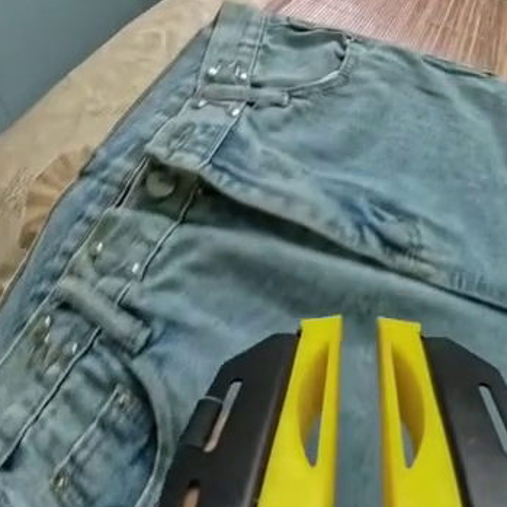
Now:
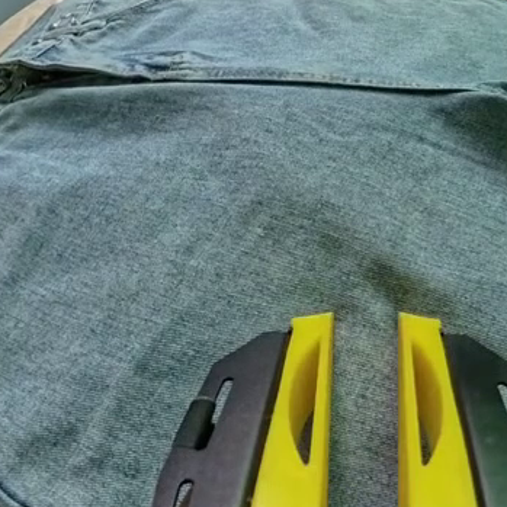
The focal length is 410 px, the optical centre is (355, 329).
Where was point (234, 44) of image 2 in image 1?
[451, 200]
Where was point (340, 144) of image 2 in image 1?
out of view
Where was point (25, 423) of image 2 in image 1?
out of view
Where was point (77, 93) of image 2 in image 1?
[295, 256]
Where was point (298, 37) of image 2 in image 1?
out of view
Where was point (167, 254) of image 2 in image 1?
out of view
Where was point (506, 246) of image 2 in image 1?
out of view
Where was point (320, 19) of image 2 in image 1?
out of view
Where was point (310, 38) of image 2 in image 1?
out of view
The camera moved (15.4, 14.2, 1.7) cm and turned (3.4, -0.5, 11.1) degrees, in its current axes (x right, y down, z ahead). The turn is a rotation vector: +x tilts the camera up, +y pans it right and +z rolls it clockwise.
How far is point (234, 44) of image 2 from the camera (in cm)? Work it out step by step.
In image 1: (451, 200)
Lens distortion: too large to triangulate
Estimated depth ≈ 27.8 cm
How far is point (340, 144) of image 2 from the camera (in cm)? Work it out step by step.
In image 1: out of view, so can't triangulate
Estimated depth ≈ 21.2 cm
